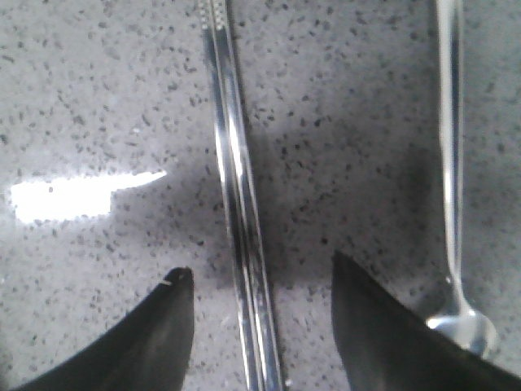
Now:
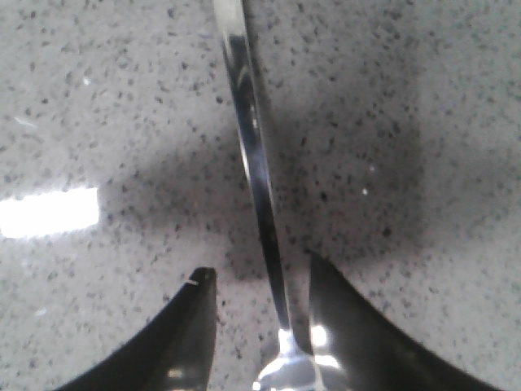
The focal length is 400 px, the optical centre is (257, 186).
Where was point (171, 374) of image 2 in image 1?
on the gripper
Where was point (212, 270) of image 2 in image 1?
on the gripper
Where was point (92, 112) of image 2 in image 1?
[289, 38]
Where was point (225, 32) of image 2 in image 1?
out of view
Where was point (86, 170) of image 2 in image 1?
[272, 99]
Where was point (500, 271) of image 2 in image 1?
out of view
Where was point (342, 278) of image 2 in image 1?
on the gripper
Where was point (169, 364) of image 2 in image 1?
on the gripper
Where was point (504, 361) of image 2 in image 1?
out of view
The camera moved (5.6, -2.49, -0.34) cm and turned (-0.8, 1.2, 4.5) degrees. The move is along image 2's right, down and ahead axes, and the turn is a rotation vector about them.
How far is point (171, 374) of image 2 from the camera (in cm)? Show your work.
Same point in image 1: it moves with the camera, so can't triangulate
Depth by eye: about 6.7 cm
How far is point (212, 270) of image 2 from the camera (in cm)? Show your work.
Same point in image 1: it moves with the camera, so can't triangulate
Depth by eye: about 10.8 cm
